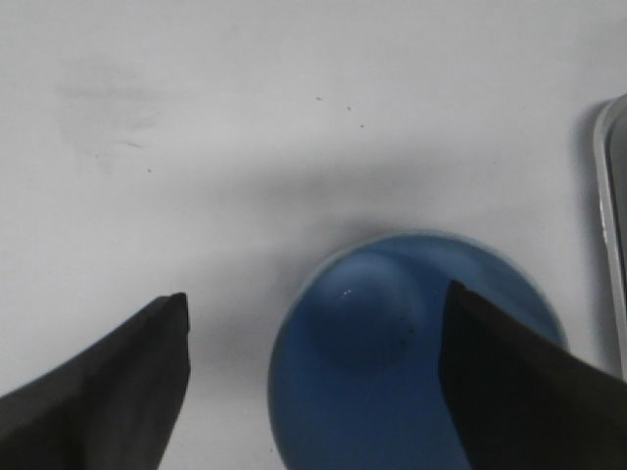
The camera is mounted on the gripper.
Straight-line distance, the spot at (415, 177) to the spot at (404, 96) in centimetres?
3cm
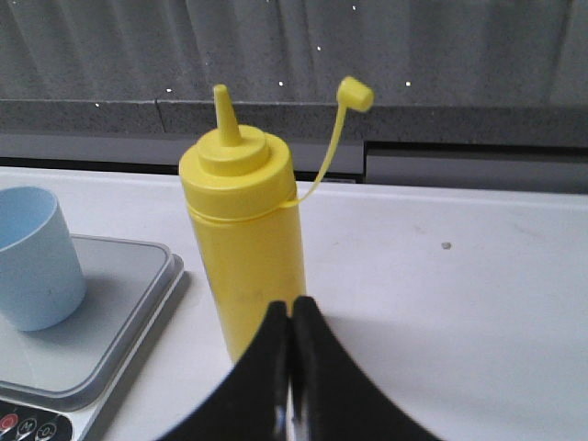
Straight-line distance, the spot at (145, 395) to the spot at (254, 271) in centimetres?
14cm
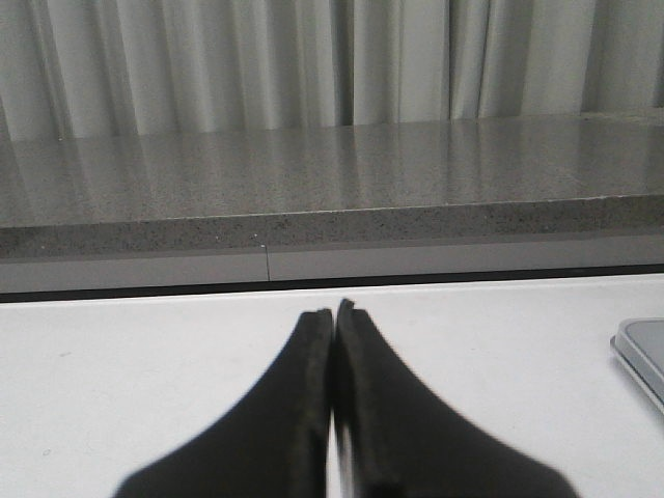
Straight-line distance, the spot at (424, 354) to the spot at (608, 229) in centimetres?
27cm
